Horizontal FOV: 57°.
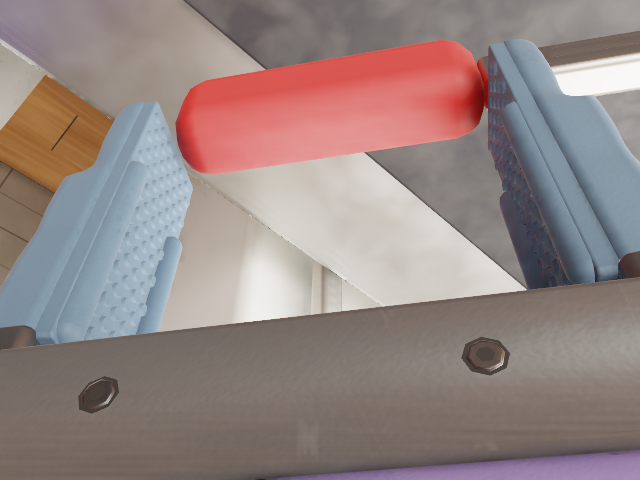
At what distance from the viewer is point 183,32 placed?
436 millimetres

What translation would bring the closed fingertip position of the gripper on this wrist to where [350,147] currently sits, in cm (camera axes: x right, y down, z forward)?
(0.6, 0.7, -0.2)

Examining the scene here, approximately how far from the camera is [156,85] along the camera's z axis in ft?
1.523

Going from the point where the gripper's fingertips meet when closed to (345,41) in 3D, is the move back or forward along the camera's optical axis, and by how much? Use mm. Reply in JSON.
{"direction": "forward", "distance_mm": 279}

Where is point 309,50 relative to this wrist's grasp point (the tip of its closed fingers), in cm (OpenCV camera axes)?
(-1.0, -11.0, 28.4)

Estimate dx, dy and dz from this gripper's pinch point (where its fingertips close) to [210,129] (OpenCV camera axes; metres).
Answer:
(-0.029, 0.003, -0.004)

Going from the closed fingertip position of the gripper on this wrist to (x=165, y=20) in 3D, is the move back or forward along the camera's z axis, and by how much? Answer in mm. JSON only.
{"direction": "forward", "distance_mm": 279}

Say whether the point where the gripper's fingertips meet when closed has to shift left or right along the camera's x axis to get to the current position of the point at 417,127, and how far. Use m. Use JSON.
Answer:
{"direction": "right", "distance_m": 0.022}

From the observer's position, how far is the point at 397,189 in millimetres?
528

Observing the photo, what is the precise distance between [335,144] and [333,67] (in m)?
0.021

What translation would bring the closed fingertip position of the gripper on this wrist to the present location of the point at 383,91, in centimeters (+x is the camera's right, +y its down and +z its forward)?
(1.3, -0.6, -0.9)

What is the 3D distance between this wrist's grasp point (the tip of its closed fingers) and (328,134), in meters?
0.006

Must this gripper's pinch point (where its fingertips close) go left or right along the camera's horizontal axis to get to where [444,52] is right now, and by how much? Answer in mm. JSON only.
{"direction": "right", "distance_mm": 29}

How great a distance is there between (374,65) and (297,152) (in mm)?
29

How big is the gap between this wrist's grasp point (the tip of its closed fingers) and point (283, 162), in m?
0.015

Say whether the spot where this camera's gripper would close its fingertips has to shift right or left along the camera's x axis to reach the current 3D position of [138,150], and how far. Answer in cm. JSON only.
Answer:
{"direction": "left", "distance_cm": 4.2}

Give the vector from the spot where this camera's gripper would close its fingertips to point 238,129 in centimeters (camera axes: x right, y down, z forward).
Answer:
(-2.2, 0.3, -0.5)

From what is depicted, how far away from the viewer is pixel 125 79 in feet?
1.514

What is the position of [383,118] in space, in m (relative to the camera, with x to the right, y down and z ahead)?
(0.015, -0.029, 0.143)

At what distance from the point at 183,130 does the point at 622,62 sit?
4.23 inches
